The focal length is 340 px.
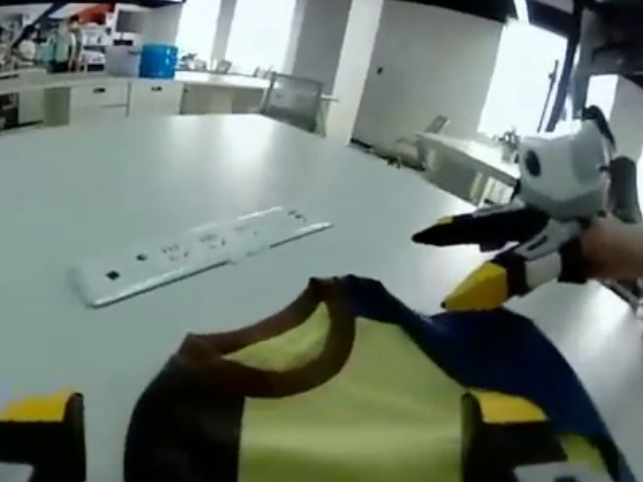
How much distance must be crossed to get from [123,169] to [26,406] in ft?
1.427

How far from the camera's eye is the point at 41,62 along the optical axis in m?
3.397

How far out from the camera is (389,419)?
0.187 metres

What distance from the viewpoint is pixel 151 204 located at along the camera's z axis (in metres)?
0.349

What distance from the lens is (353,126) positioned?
5.193 metres

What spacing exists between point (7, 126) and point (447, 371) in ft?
16.115

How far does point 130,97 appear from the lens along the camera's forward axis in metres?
1.776

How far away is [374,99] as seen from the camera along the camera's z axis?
4.997 m

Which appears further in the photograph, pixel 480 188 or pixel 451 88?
pixel 451 88

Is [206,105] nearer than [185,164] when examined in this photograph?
No

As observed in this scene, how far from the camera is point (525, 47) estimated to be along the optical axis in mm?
3608

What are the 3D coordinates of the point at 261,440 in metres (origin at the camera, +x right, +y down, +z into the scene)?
(-0.028, 0.103, 0.152)

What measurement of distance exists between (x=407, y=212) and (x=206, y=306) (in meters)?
0.389

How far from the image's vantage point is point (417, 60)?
4.528 m

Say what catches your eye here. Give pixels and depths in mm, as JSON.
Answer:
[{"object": "garment", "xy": [347, 442], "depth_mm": 166}]

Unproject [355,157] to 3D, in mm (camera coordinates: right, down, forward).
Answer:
(85, -201, 809)

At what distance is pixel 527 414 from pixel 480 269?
6.39 inches

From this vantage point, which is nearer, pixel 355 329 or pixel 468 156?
pixel 355 329
